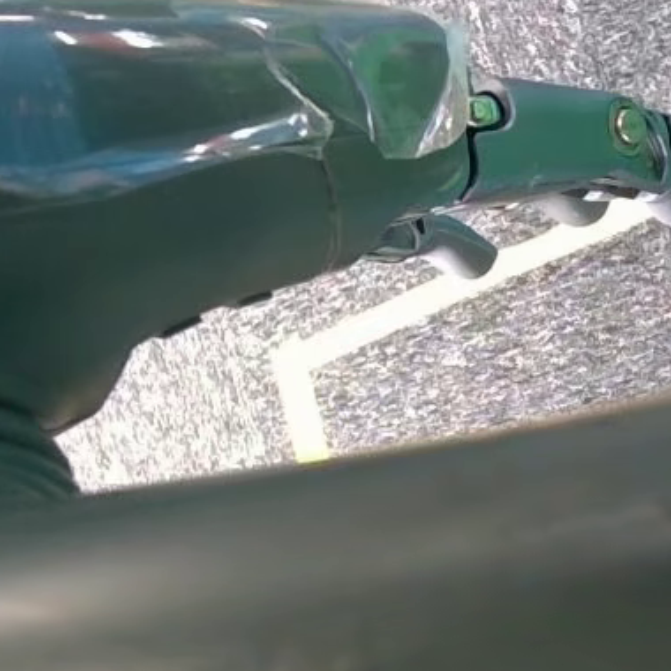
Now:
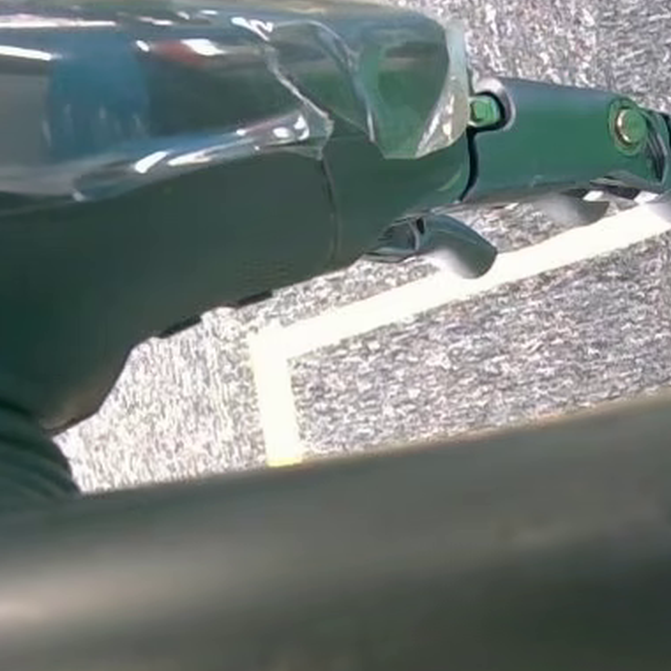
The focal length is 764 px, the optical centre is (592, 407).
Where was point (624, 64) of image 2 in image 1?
[610, 47]
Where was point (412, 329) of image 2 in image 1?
[426, 331]
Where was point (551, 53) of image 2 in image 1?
[538, 44]
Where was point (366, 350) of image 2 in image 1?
[383, 355]
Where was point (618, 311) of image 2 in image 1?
[626, 294]
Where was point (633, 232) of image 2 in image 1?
[634, 218]
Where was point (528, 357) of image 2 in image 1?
[541, 348]
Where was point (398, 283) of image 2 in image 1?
[408, 287]
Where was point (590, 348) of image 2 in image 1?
[601, 334]
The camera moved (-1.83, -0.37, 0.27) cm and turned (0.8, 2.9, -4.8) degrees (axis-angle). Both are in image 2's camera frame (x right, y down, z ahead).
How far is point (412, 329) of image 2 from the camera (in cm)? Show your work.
Same point in image 1: (426, 331)
Lens distortion: small
Without the rotation = (426, 331) rotated by (-0.8, -2.9, 4.8) degrees = (392, 325)
Shift in x = 392 - 412 = -20 px
Pixels from centre = 392 - 592 = -200 px
Depth = (focal length * move right - pixels from centre * move ahead) / shift = (764 * (-1.83) - (-200) * 0.27) / (-20) = (-1398.12 - (-54)) / (-20) = -1344.12 / (-20) = 67.2 cm
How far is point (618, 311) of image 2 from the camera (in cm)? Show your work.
Same point in image 1: (626, 294)
Lens distortion: small
Without the rotation = (626, 294) rotated by (-0.8, -2.9, 4.8) degrees = (596, 307)
Shift in x = 596 - 618 = -22 px
Pixels from centre = 596 - 592 = 4 px
Depth = (focal length * move right - pixels from centre * move ahead) / shift = (764 * (-1.83) - 4 * 0.27) / (-22) = (-1398.12 - 1.08) / (-22) = -1399.2 / (-22) = 63.6 cm
